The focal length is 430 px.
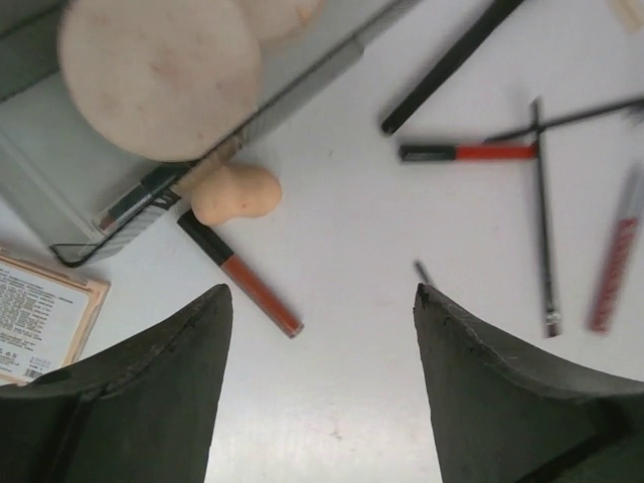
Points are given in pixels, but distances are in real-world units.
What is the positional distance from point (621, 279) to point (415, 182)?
186 millimetres

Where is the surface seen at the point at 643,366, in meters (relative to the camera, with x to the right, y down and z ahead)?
(0.260, 0.101, 0.343)

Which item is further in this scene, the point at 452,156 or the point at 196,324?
the point at 452,156

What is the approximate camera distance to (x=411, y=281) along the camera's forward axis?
30.4cm

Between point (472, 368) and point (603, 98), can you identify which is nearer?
point (472, 368)

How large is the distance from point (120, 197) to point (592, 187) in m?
0.342

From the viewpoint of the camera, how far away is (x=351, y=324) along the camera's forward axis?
0.296 metres

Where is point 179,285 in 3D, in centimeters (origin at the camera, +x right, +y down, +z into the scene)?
(-9.0, 2.8, 27.4)

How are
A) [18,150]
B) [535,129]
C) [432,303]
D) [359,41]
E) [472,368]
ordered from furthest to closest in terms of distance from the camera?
1. [535,129]
2. [359,41]
3. [18,150]
4. [432,303]
5. [472,368]

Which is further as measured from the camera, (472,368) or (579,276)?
(579,276)

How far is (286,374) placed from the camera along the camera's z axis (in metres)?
0.287

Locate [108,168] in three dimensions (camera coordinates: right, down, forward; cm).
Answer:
(-13.1, -4.5, 26.6)

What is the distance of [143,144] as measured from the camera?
0.202m

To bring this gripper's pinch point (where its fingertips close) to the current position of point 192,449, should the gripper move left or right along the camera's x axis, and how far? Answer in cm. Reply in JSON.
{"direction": "left", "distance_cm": 3.2}

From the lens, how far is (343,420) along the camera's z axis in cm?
29.5

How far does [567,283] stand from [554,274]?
13 millimetres

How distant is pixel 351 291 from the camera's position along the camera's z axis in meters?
0.296

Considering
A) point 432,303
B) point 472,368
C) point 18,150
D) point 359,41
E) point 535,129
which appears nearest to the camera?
point 472,368

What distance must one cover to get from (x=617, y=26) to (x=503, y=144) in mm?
141

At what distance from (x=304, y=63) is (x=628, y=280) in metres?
0.302

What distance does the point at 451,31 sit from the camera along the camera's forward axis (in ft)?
1.013

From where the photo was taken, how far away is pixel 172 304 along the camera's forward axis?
273mm

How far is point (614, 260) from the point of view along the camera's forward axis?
1.092 ft

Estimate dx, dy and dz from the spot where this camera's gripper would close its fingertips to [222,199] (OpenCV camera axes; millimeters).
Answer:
(-56, -42, 96)

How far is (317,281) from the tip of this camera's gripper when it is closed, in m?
0.142

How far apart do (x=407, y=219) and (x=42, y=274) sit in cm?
23.0

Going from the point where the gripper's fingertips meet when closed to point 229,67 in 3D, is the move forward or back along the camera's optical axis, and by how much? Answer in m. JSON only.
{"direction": "forward", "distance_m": 0.051}
